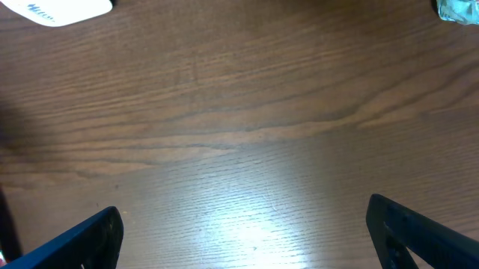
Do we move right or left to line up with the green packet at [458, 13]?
Right.
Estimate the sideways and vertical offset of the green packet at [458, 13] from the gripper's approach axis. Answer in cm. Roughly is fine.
Right by 21 cm; up by 8 cm.
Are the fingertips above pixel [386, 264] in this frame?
Yes.
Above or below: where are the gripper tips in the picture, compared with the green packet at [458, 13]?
Below.
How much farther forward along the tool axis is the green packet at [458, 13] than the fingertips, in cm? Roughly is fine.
19 cm.
